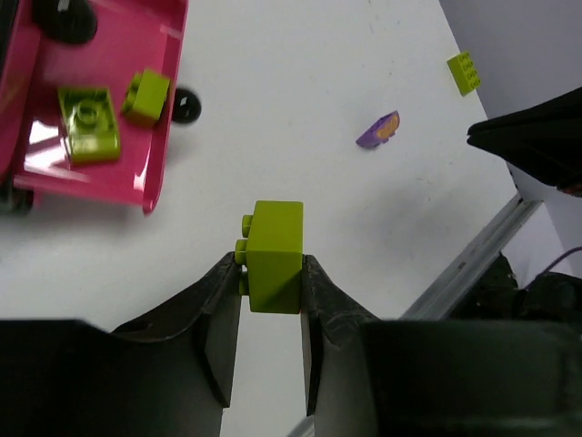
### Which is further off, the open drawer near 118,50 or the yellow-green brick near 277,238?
the open drawer

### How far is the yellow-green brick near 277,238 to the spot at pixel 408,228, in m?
0.423 m

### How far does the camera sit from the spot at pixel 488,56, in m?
0.635 m

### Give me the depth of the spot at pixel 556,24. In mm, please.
551 mm

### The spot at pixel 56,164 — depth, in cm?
24.4 cm

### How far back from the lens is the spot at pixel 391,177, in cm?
50.6 cm

